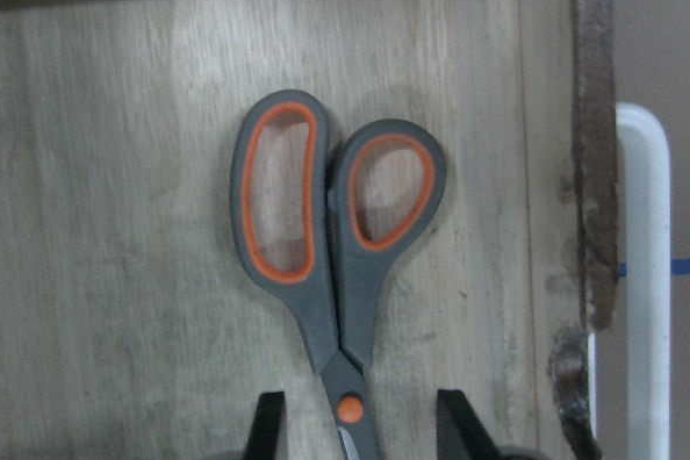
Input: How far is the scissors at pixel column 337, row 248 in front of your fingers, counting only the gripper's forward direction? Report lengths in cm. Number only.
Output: 4.1
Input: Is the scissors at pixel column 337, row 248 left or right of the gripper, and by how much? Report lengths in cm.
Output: left: 0.6
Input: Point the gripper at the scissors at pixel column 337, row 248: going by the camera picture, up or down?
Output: up
